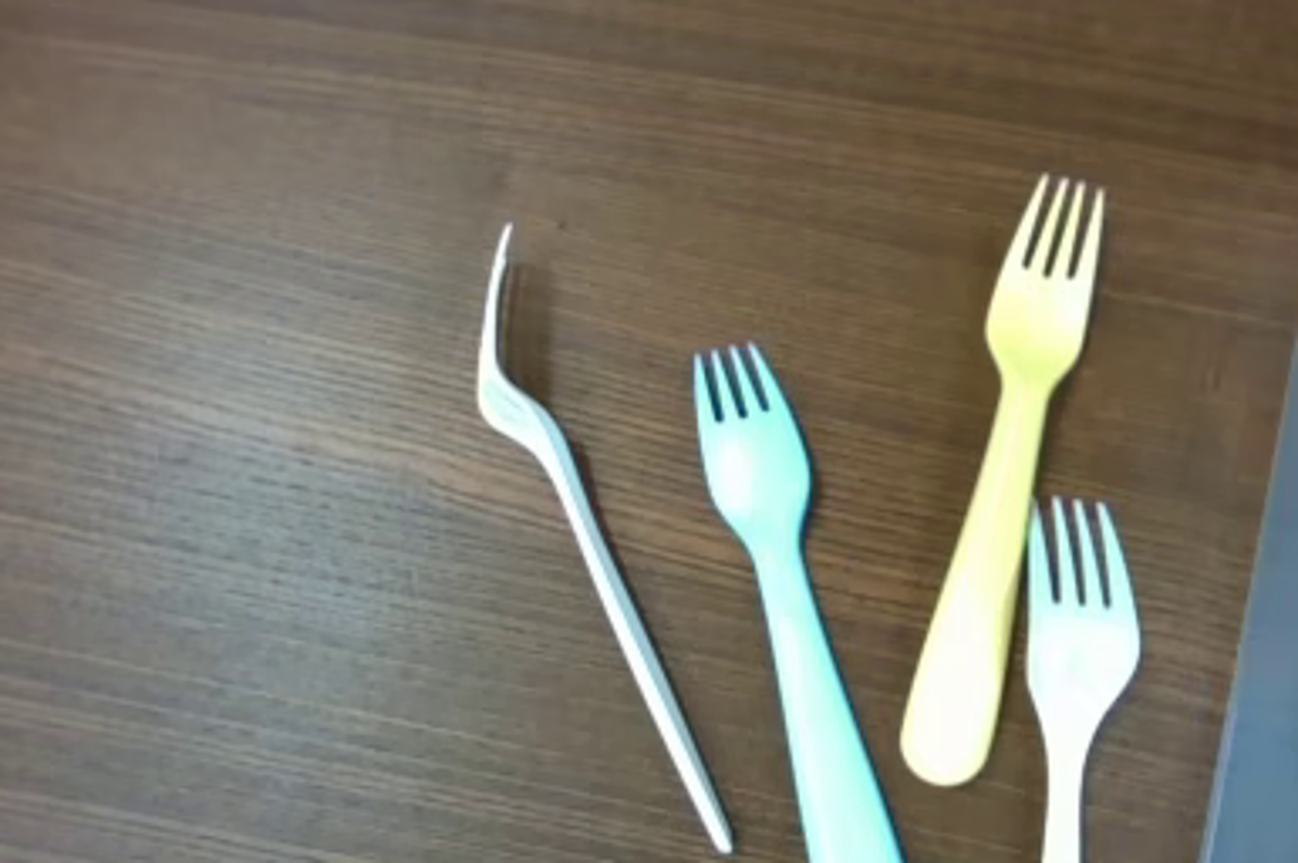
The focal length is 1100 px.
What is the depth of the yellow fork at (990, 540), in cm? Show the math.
Real size ≈ 16.6 cm
Opposite edges: (940, 784), (1066, 180)
Apparent size = sqrt((1066 - 940)^2 + (784 - 180)^2) = 617 px
Depth = focal length * real size / apparent size = 1100 * 16.6 / 617 = 29.6 cm
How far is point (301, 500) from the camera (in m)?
0.286
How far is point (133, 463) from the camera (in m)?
0.288
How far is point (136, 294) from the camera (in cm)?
29.6
